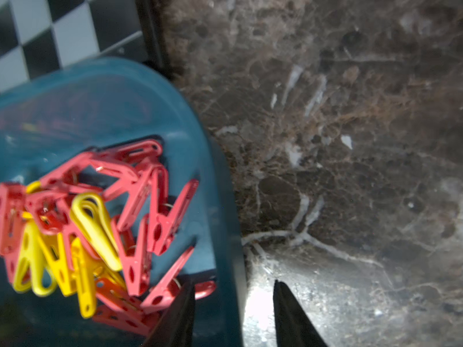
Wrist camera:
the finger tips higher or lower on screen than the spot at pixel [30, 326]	higher
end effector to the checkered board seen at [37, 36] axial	4 in
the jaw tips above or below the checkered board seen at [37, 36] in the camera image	below
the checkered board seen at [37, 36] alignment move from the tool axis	left 5 in; up 4 in
